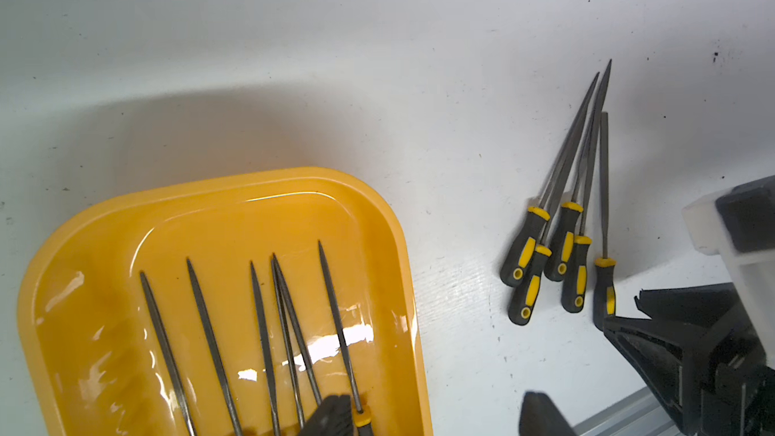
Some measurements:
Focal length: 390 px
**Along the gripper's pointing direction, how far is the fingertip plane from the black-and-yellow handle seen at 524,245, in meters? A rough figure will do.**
0.19 m

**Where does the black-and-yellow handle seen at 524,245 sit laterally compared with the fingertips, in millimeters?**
66 mm right

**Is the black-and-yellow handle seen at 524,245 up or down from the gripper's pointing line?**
down

